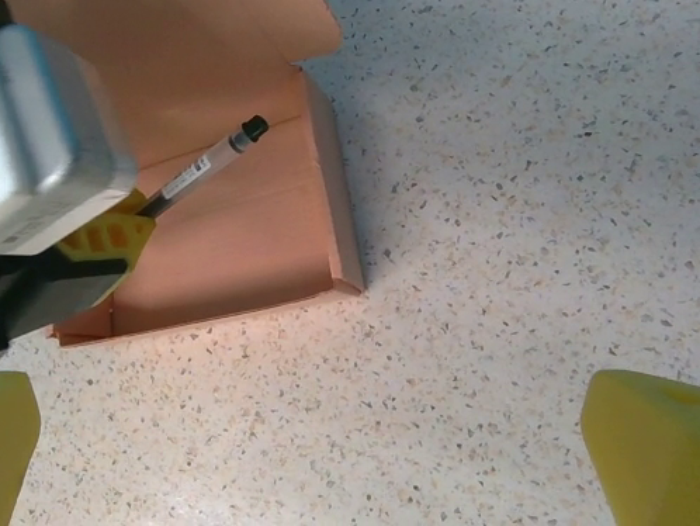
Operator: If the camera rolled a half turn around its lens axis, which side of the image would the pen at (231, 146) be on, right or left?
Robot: right
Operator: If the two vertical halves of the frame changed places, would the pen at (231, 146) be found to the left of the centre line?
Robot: no
